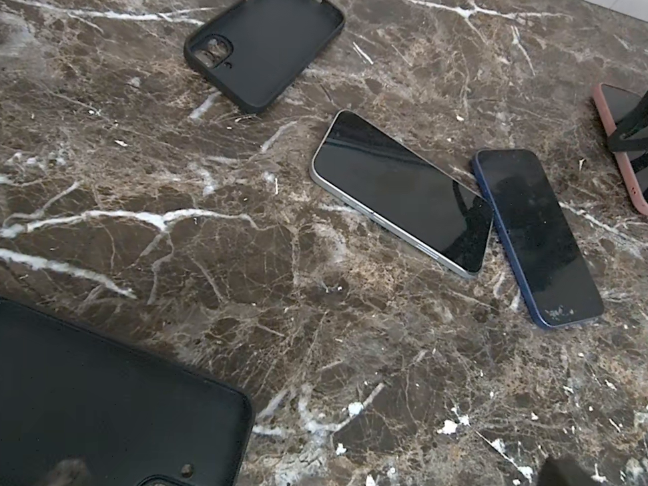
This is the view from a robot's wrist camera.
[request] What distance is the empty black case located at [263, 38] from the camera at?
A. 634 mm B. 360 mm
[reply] B.
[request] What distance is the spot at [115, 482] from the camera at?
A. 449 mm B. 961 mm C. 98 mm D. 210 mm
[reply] D.
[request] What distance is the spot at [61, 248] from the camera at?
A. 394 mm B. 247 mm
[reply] B.
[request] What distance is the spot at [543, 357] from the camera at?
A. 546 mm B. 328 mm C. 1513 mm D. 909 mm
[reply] B.
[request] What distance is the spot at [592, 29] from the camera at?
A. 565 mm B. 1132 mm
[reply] A.
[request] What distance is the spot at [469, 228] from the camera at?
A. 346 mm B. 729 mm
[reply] A.
